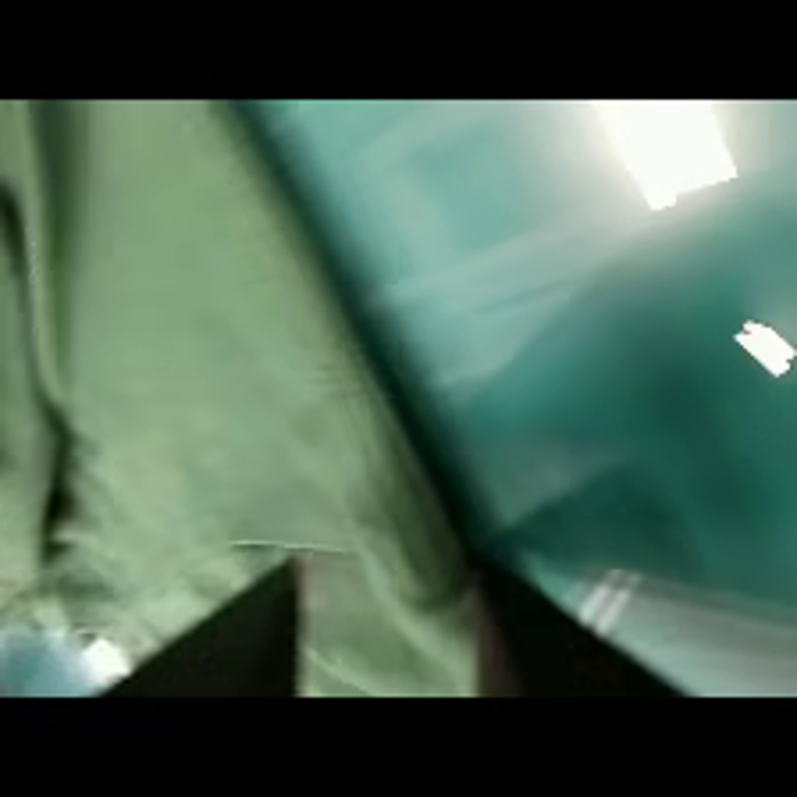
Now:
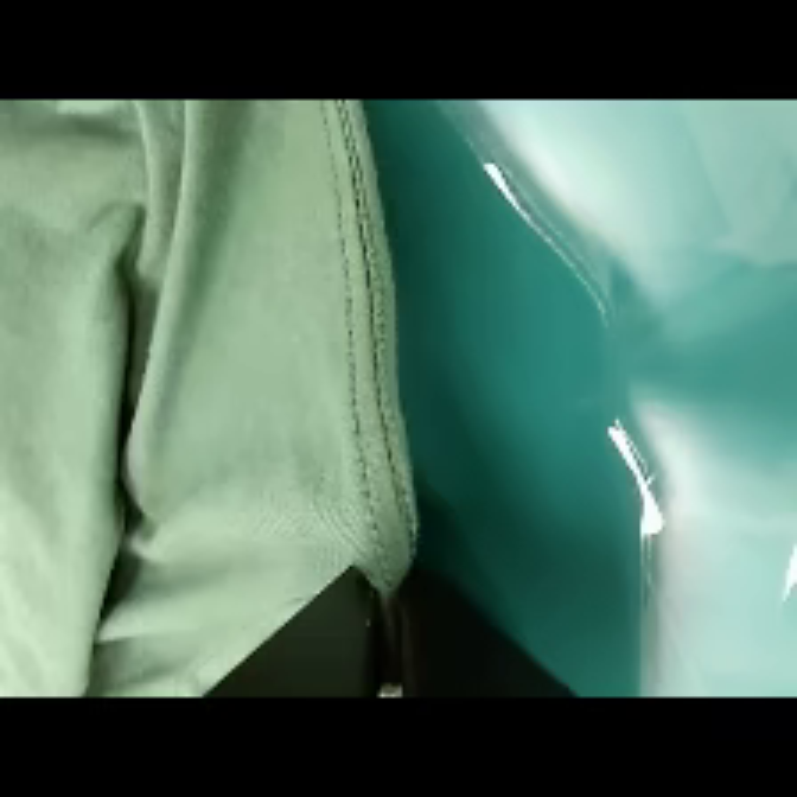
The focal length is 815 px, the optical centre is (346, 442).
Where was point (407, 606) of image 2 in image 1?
on the gripper
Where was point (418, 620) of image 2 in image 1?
on the gripper
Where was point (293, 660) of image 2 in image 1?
on the gripper
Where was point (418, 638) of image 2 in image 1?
on the gripper
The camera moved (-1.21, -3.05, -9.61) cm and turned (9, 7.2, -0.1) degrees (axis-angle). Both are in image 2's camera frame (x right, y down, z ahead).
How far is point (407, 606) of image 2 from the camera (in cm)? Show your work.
Same point in image 1: it moves with the camera, so can't triangulate
Depth ≈ 16.3 cm
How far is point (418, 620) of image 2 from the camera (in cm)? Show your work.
Same point in image 1: it moves with the camera, so can't triangulate
Depth ≈ 15.5 cm
